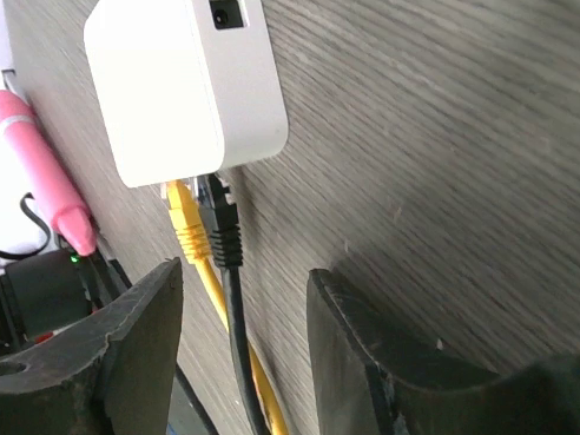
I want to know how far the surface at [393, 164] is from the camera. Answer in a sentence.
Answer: Relative to the camera, the surface at [393, 164] sits at a depth of 4.6 inches.
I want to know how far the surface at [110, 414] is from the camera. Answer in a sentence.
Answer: Relative to the camera, the surface at [110, 414] sits at a depth of 2.9 inches.
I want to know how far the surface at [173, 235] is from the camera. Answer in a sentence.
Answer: Relative to the camera, the surface at [173, 235] sits at a depth of 9.7 inches.
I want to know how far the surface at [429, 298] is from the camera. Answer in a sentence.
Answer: Relative to the camera, the surface at [429, 298] sits at a depth of 4.7 inches.
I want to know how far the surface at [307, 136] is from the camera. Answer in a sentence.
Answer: Relative to the camera, the surface at [307, 136] sits at a depth of 5.6 inches.
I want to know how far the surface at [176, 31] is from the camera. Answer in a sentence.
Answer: Relative to the camera, the surface at [176, 31] sits at a depth of 5.4 inches.
